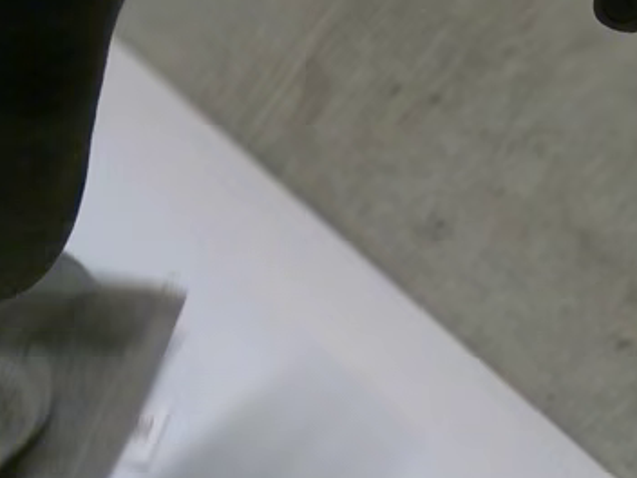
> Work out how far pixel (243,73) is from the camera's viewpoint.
28.9in.
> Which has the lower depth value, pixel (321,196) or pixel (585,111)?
Pixel (585,111).
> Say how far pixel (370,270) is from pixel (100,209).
10.6in.
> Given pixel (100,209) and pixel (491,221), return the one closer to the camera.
Pixel (100,209).
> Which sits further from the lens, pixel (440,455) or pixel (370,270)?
Pixel (370,270).
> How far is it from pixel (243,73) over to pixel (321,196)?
5.9in.
